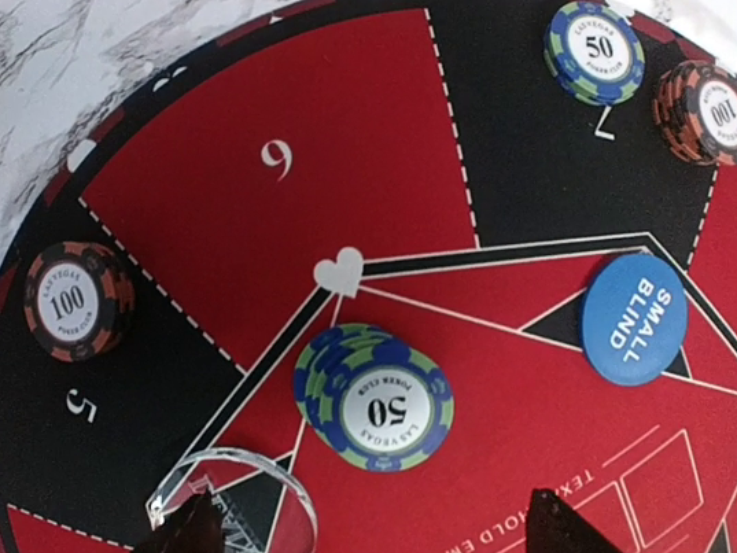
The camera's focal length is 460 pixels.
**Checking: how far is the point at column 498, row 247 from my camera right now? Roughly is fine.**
15 centimeters

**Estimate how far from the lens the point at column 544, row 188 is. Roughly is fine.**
15 centimeters

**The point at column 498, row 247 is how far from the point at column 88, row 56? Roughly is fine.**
17 centimeters

